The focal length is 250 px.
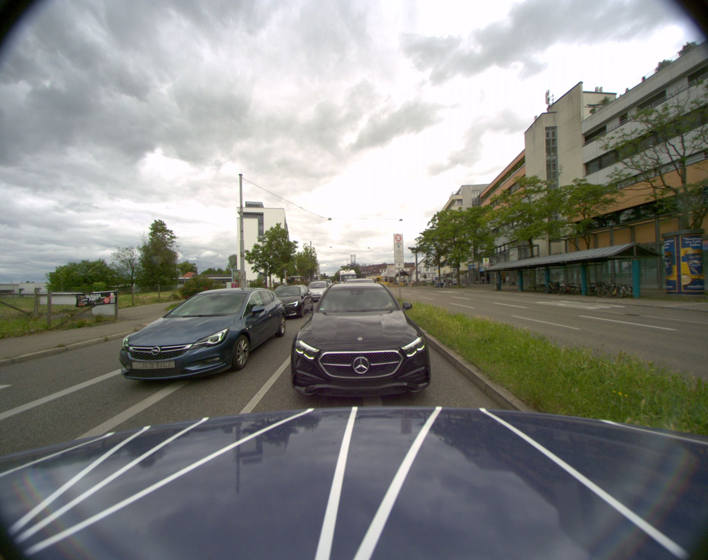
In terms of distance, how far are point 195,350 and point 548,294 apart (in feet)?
89.1

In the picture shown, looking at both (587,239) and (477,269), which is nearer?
(587,239)

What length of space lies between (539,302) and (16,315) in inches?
1179

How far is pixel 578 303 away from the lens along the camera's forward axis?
54.3 feet

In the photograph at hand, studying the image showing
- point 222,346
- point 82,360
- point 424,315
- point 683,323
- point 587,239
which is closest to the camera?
point 222,346

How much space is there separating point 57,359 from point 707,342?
16.8 metres

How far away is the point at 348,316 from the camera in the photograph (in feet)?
18.5

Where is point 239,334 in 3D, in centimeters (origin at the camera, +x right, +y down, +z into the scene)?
(-211, 93, 454)

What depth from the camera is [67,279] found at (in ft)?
117

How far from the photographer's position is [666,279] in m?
15.5

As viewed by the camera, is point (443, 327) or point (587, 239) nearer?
point (443, 327)

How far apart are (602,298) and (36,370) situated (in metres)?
28.1

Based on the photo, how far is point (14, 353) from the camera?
244 inches

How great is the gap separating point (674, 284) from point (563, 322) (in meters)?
12.5

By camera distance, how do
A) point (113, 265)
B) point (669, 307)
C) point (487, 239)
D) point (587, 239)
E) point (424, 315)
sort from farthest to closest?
point (113, 265) > point (487, 239) > point (587, 239) > point (669, 307) > point (424, 315)

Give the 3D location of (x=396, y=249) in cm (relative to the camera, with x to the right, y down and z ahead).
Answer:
(236, -191, 1434)

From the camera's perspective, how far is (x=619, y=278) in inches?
1016

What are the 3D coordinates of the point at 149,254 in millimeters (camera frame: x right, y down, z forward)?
(-37716, -5150, 45462)

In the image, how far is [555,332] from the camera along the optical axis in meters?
7.80

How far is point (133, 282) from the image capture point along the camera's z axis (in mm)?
45201

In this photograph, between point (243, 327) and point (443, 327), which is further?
point (443, 327)

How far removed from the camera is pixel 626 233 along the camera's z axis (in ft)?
82.3

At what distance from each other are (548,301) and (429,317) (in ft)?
52.3
